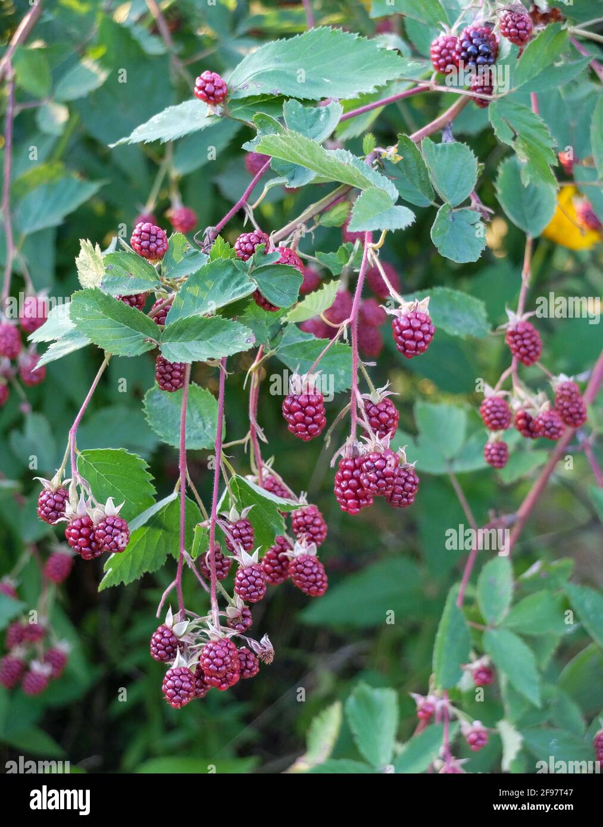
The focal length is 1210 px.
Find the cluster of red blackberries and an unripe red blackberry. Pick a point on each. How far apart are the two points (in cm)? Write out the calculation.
Cluster of red blackberries: pixel (479, 50), depth ≈ 40.3 cm
Unripe red blackberry: pixel (305, 407), depth ≈ 37.0 cm
Difference in the image plane ≈ 13.3 cm
Depth difference = 40.3 − 37.0 = 3.3 cm
Distance = √(difference in the image plane² + depth difference²) = √(13.3² + 3.3²) = 13.7 cm
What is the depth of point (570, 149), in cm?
53.8
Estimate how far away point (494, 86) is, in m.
0.418
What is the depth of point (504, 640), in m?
0.535
